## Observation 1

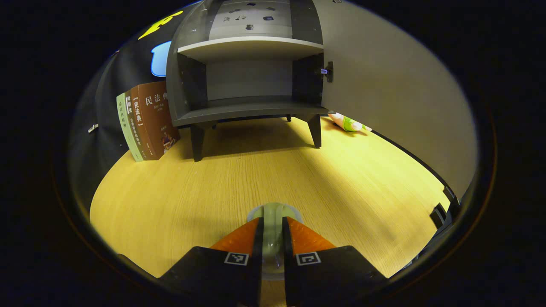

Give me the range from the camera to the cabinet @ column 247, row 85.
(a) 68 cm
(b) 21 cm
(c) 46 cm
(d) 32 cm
c

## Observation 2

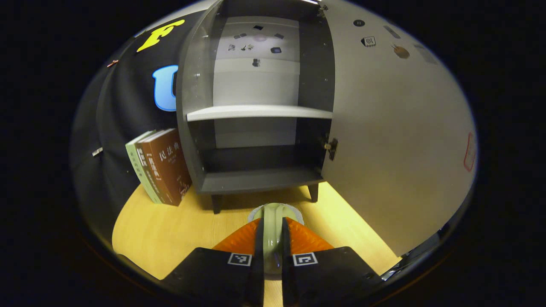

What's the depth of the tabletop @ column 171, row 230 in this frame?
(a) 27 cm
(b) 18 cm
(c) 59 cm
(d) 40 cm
a

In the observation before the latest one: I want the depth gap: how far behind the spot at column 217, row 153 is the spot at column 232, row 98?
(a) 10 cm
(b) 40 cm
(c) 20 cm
a

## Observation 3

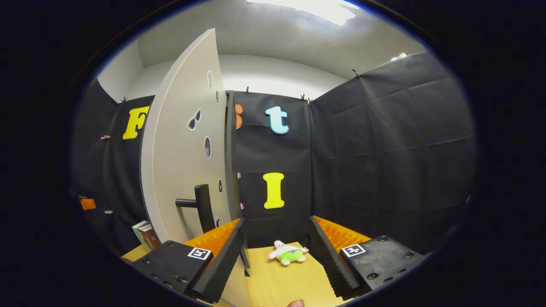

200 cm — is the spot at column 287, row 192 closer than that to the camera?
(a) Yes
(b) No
a

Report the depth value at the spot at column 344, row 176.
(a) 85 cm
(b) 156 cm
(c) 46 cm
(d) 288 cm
a

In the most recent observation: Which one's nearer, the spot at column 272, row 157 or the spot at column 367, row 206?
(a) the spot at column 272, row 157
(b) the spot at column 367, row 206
b

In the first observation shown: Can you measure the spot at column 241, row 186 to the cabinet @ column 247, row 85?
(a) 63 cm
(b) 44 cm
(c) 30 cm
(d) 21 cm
b

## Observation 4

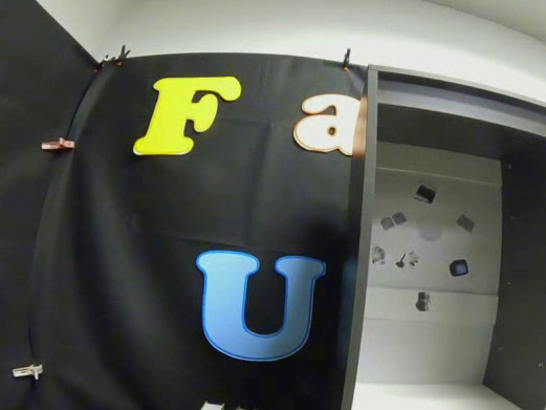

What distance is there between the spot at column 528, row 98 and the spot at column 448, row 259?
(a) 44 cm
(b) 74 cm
a

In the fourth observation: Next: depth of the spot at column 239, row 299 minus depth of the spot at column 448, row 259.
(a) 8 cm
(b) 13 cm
b

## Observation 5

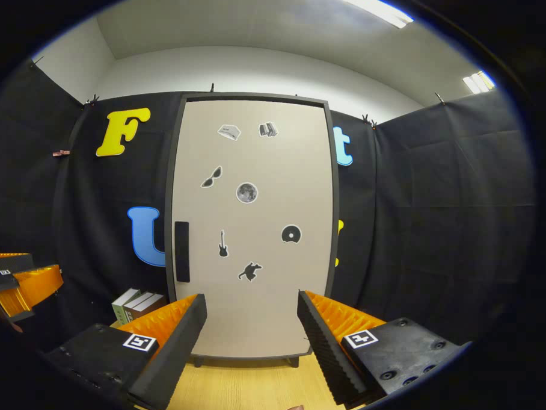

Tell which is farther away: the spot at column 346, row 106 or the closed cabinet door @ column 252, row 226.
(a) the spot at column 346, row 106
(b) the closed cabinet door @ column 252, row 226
a

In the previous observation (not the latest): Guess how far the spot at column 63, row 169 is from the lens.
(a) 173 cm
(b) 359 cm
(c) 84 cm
c

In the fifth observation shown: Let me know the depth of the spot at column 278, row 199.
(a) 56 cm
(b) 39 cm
b

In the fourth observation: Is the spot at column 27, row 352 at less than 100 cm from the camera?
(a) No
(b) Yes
b

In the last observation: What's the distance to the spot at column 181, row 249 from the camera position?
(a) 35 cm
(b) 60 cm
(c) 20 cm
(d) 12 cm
a

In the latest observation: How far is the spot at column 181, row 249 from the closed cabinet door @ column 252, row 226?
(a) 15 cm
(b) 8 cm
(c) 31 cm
a

